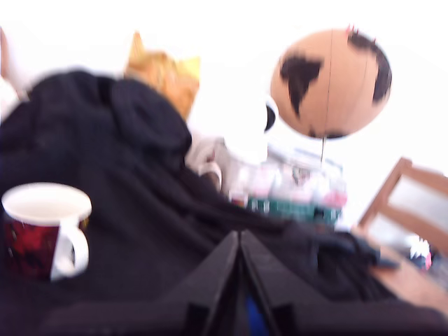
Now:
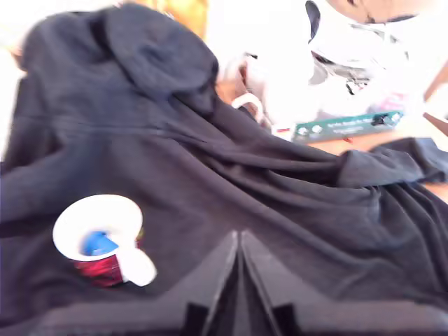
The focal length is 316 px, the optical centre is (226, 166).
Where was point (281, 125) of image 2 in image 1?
[236, 196]
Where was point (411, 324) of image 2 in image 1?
on the gripper
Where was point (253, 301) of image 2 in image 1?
on the gripper
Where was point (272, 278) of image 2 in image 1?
on the gripper
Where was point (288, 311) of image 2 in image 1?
on the gripper
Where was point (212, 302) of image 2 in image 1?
on the gripper
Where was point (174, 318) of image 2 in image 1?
on the gripper
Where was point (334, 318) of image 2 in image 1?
on the gripper
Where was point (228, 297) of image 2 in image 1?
on the gripper
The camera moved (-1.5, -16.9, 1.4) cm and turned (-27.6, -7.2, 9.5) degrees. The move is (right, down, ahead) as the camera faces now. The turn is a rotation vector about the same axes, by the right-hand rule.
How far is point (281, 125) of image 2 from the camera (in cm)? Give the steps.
In image 1: (236, 196)
Lens distortion: small
Corrected for the turn = (236, 196) rotated by (27.6, 7.2, -9.5) degrees = (271, 31)
Shift in y = 31 - 125 = -94 px
Pixels from centre = 31 - 166 = -135 px
Depth = (focal length · move down - pixels from centre · move ahead) / shift = (316 · (-16.9) - (-135) · 1.4) / (-94) = (-5340.4 - (-189)) / (-94) = -5151.4 / (-94) = 54.8 cm
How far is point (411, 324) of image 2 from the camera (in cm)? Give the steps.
In image 1: it moves with the camera, so can't triangulate
Estimated depth ≈ 5.2 cm
